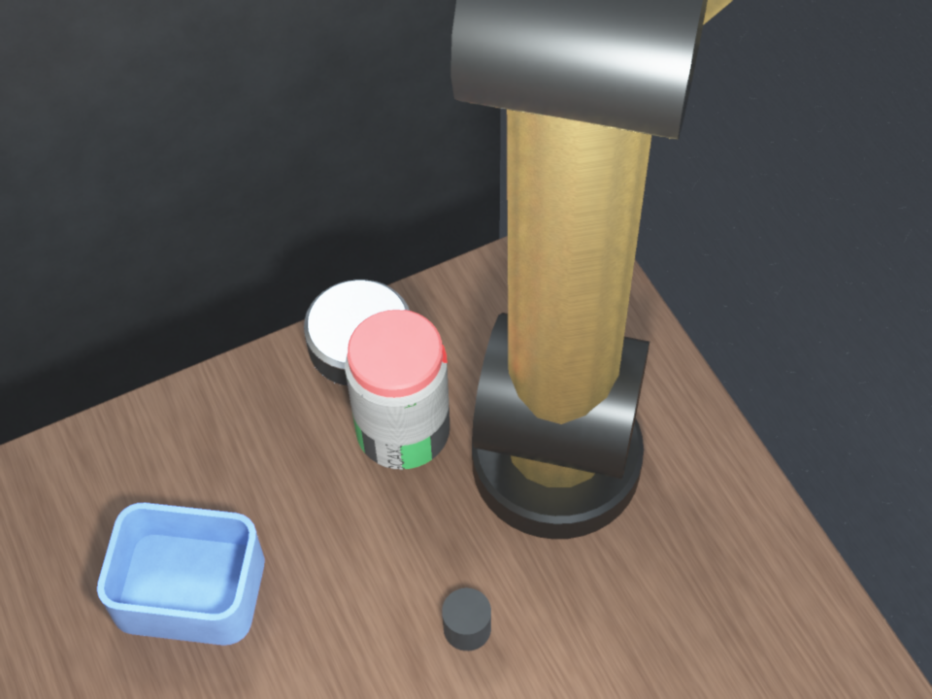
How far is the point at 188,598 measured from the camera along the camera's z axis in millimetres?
1042

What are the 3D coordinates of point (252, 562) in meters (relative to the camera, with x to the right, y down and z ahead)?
(-0.151, 0.151, 1.018)

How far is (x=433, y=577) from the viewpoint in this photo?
1.051 meters

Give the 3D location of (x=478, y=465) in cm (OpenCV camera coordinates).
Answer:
(0.9, 8.6, 106.2)

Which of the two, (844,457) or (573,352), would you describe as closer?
(573,352)

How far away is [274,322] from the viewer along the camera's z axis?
1.509 m

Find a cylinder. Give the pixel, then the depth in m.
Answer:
(466, 619), 0.999 m

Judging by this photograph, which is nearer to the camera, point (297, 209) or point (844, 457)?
point (297, 209)

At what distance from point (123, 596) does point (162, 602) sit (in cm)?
2.9

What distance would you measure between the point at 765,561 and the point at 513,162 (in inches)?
17.38

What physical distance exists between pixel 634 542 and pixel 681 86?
506mm

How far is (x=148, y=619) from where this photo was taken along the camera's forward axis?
100.1cm

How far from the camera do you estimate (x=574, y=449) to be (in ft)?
3.194

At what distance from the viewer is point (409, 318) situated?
1026 mm

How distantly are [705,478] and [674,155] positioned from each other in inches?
41.05

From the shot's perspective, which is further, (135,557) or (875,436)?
(875,436)

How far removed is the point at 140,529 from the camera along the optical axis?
105.6 cm

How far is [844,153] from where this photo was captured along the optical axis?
6.738ft
